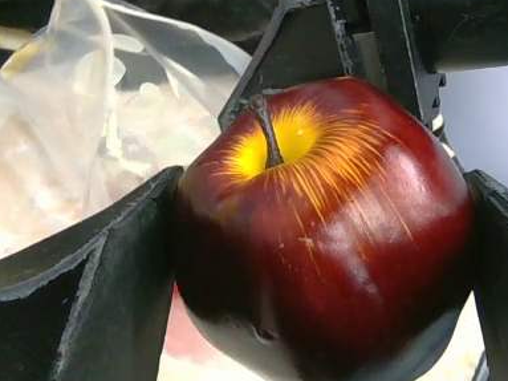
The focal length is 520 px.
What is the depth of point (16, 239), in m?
0.338
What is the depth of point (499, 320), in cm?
10.9
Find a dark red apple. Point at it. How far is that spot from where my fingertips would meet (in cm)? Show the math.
Where the fingertips would meet: at (325, 183), depth ≈ 14.9 cm
Dark red apple: at (322, 218), depth ≈ 9.8 cm
Ahead = object depth - fingertip depth = 9.8 - 14.9 = -5.1 cm
Right of the fingertips ≈ -0.1 cm
Down from the fingertips ≈ 0.0 cm
Distance = √(ahead² + right² + down²) = √((-5.1)² + (-0.1)² + 0.0²) = 5.1 cm
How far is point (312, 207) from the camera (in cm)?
9.9
